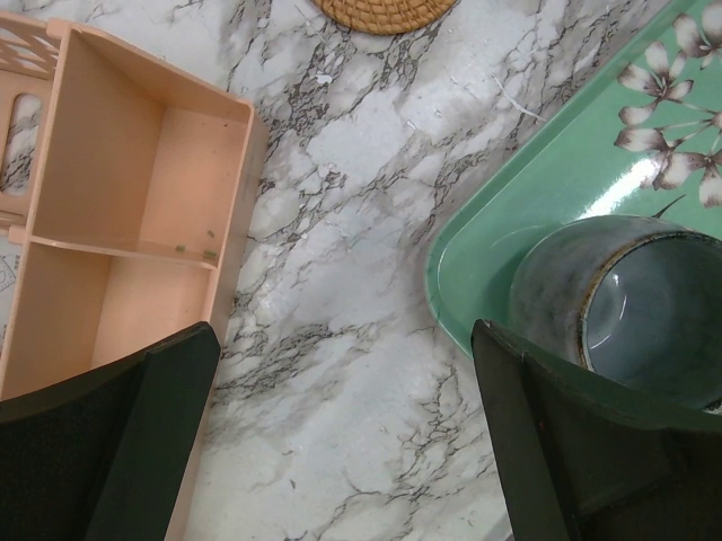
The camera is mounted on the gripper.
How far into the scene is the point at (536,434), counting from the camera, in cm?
9.7 cm

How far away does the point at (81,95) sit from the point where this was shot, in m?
0.178 m

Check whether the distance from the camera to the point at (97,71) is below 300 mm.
yes

